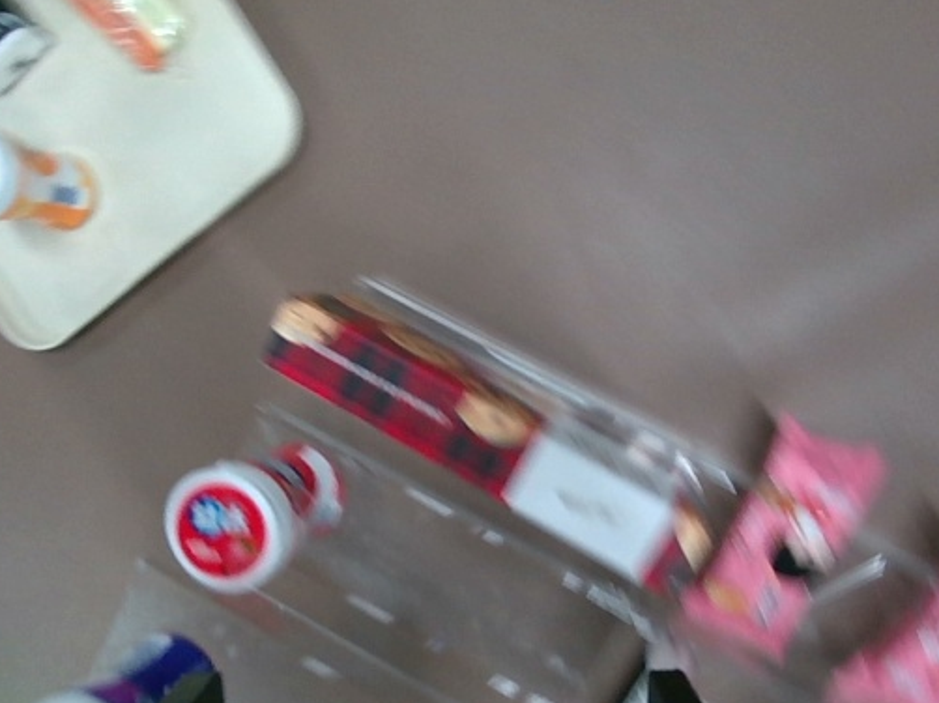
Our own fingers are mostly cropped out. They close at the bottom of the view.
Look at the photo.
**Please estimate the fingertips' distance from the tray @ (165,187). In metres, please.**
0.441m

